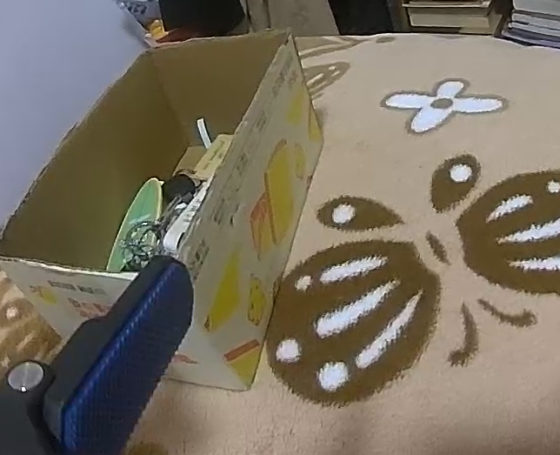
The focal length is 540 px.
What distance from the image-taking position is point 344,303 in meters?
0.338

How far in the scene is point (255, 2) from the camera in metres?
1.181

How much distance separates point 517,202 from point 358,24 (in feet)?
3.314

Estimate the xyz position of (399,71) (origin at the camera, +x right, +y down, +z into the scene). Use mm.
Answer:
(122, -160, 525)

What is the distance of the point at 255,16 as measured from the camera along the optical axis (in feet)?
3.955

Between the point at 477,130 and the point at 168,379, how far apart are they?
1.001 feet

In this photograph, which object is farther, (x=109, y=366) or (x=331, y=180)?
(x=331, y=180)

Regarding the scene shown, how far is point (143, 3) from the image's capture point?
3.784 ft

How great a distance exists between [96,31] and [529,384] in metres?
1.260

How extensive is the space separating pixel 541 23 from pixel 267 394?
41.72 inches

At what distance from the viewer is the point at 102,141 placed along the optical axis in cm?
40.0

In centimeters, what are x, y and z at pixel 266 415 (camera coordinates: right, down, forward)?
(-1.2, 10.9, 30.0)

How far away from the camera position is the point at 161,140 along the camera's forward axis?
1.554 ft

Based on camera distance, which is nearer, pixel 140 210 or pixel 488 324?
pixel 488 324

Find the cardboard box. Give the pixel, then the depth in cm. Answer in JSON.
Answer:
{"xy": [210, 224], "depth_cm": 27.6}

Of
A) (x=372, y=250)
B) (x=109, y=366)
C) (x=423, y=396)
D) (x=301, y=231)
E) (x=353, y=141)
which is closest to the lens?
(x=109, y=366)

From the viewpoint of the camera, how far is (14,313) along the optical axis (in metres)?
0.425

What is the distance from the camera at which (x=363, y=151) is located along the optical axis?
0.436 meters
